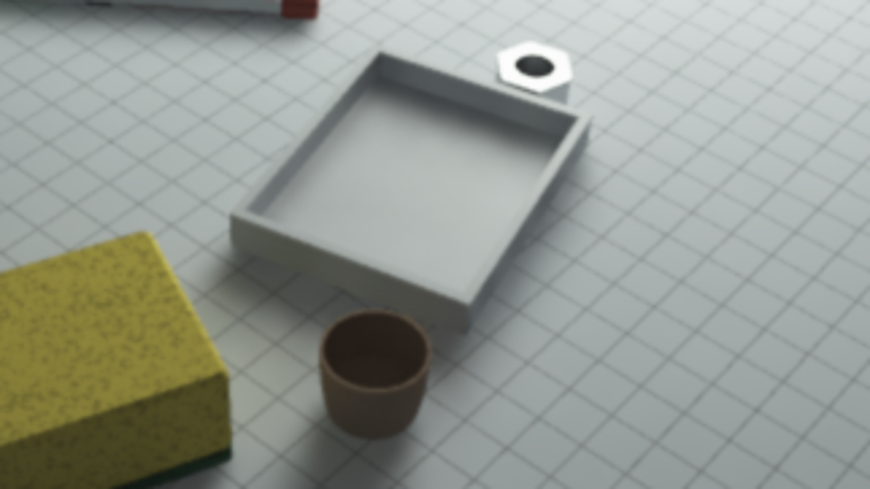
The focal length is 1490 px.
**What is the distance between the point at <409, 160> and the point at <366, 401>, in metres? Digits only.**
0.131

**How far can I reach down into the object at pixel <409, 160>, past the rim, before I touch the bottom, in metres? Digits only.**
0.011

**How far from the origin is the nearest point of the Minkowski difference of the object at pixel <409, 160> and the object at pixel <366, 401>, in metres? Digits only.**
0.023

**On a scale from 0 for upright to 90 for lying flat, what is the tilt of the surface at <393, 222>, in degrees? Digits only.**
90

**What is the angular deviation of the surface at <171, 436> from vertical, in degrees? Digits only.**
0

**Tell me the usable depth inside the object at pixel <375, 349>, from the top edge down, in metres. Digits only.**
0.019

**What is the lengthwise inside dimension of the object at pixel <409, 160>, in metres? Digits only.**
0.102

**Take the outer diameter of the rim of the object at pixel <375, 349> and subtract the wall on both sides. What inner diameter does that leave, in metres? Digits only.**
0.031

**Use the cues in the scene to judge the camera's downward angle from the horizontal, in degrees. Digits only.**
43

